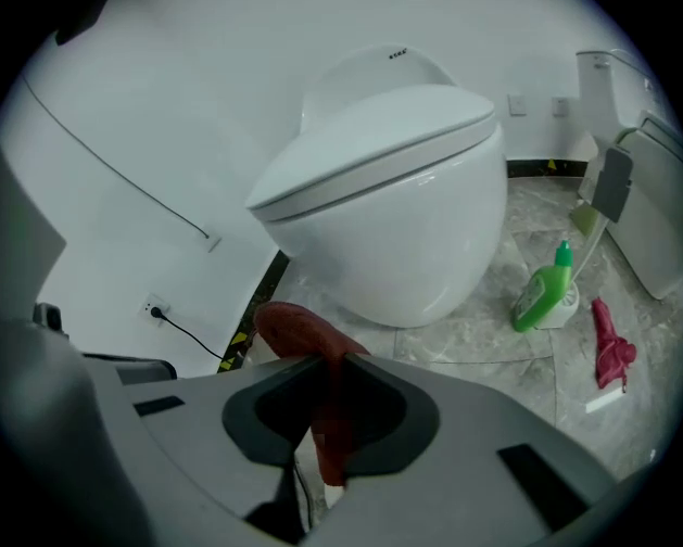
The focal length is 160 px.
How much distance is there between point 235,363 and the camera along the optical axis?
558mm

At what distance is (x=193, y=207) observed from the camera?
48.7cm

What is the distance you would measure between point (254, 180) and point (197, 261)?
0.51 m

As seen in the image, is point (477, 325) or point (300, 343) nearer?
point (300, 343)

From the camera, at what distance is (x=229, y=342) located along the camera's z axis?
561 millimetres

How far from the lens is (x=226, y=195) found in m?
0.61

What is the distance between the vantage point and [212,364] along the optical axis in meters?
0.49

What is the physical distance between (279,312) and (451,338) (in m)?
0.41

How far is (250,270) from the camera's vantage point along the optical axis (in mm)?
703

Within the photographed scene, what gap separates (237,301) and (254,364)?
0.28 meters

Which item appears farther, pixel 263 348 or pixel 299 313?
pixel 263 348

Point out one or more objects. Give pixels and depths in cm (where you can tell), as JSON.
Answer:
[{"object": "white toilet", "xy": [393, 204]}, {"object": "dark red cloth", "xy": [301, 328], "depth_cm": 11.0}, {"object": "pink cloth", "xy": [610, 345]}, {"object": "green bottle", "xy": [545, 291]}]

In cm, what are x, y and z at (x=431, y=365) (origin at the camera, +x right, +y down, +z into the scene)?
(21.3, 21.7, 32.9)

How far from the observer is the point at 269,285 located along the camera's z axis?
0.77 m

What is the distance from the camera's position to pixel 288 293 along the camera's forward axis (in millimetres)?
733

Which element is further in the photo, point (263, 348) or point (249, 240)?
point (249, 240)

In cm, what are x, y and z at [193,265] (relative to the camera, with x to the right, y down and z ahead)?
(-55.6, -3.0, 49.1)

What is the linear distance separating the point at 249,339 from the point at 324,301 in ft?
1.28
